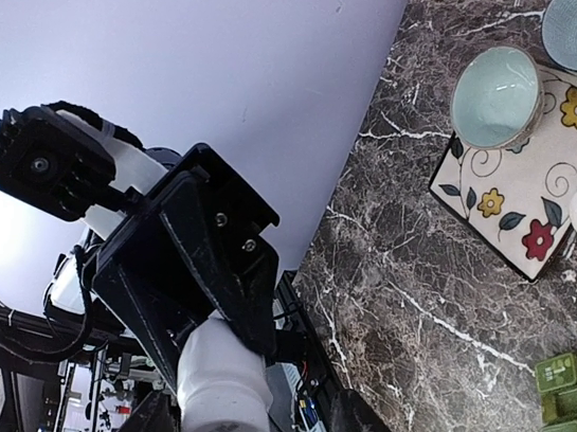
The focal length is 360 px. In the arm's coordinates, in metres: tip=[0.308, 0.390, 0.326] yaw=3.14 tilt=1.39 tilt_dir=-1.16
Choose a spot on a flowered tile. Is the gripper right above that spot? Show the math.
Flowered tile: pixel (511, 195)
Where the gripper would land: (252, 407)
Error right in the picture ≈ 0.000 m
Error up in the picture ≈ 0.205 m
Picture right, in the arm's axes = (cos(yaw), sin(yaw)) = (cos(3.14), sin(3.14)) = (-1.000, 0.002)
Picture up, in the arm's axes = (-sin(yaw), cos(yaw)) = (-0.002, -1.000)
Move = error right · picture right + error up · picture up = 0.000 · (-1.000, 0.002) + 0.205 · (-0.002, -1.000) = (0.000, -0.205) m
New position = tip + move = (0.308, 0.390) + (0.000, -0.205) = (0.308, 0.185) m
Length of the move = √(0.000² + (-0.205)²) = 0.205 m
Lined up (within 0.02 m)? 0.205 ≥ 0.02, so no
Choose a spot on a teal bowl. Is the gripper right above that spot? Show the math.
Teal bowl: pixel (496, 111)
Where the gripper would land: (252, 407)
Error right in the picture ≈ 0.046 m
Error up in the picture ≈ 0.281 m
Picture right, in the arm's axes = (cos(yaw), sin(yaw)) = (cos(3.14), sin(3.14)) = (-1.000, 0.002)
Picture up, in the arm's axes = (-sin(yaw), cos(yaw)) = (-0.002, -1.000)
Move = error right · picture right + error up · picture up = 0.046 · (-1.000, 0.002) + 0.281 · (-0.002, -1.000) = (-0.047, -0.281) m
New position = tip + move = (0.308, 0.390) + (-0.047, -0.281) = (0.261, 0.109) m
Length of the move = √((-0.047)² + (-0.281)²) = 0.285 m
Lined up (within 0.02 m)? 0.285 ≥ 0.02, so no
